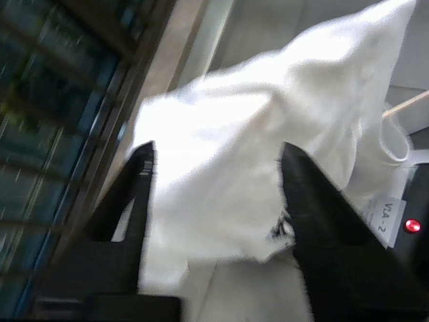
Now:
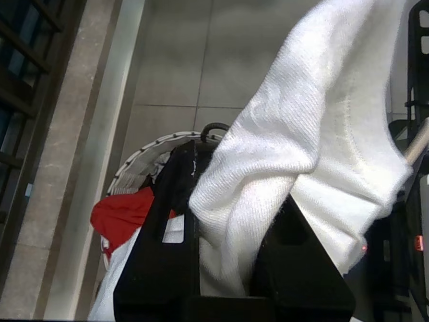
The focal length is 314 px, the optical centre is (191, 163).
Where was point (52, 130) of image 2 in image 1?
[147, 78]
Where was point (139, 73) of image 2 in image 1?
[233, 33]
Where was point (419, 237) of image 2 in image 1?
out of view
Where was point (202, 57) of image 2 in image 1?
[297, 22]
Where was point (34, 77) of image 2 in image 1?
[140, 31]
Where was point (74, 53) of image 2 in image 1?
[175, 11]
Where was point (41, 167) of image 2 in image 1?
[136, 108]
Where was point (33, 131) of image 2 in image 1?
[133, 77]
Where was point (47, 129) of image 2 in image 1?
[144, 77]
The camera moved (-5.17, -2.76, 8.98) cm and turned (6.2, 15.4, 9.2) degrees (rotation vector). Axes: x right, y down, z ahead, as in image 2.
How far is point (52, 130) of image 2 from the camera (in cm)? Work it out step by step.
Same point in image 1: (147, 78)
Lens distortion: small
Without the rotation = (147, 78) rotated by (-6.2, -15.4, -9.2) degrees = (46, 124)
Parallax in x = 46 − 52 = -6 px, too small to triangulate
Depth by eye ≈ 82.9 cm
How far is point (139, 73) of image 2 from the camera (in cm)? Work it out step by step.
Same point in image 1: (233, 33)
Lens distortion: small
Without the rotation = (233, 33) rotated by (-6.2, -15.4, -9.2) degrees = (130, 72)
Parallax in x = 130 − 139 = -9 px, too small to triangulate
Depth by eye ≈ 116.4 cm
